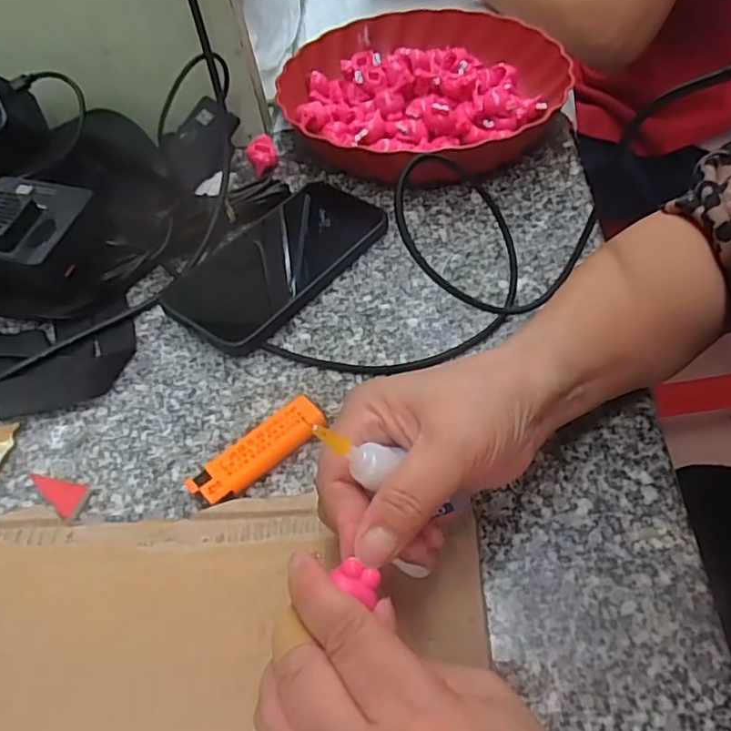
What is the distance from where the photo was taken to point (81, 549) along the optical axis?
1.059 feet

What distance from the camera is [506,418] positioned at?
0.249m

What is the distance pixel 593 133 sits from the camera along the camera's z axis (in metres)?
0.740

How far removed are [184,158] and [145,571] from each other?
301 mm

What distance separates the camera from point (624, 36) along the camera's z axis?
0.576 meters

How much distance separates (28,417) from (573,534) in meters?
0.324

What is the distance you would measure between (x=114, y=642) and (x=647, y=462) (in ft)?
0.909

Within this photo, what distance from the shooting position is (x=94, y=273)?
439 millimetres

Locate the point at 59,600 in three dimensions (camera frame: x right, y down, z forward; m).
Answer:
(-0.145, 0.111, 0.307)

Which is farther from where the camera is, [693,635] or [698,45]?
[698,45]

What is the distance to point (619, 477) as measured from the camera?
1.045 ft

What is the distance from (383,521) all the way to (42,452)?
24.2cm

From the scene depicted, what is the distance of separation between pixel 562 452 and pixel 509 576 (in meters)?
0.075

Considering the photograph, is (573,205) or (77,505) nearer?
(77,505)

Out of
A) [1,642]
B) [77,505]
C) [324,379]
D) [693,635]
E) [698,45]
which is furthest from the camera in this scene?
[698,45]

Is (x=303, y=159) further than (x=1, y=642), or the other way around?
(x=303, y=159)

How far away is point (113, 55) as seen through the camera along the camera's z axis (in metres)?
0.501

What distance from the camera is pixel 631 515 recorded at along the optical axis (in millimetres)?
305

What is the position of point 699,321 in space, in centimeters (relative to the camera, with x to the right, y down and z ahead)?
(19.0, -2.5, 33.2)

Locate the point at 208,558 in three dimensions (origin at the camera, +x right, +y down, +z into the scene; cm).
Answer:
(-7.6, 9.4, 31.0)

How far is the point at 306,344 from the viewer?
401 millimetres

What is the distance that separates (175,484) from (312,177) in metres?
0.291

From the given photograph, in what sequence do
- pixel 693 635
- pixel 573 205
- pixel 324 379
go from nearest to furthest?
pixel 693 635 < pixel 324 379 < pixel 573 205
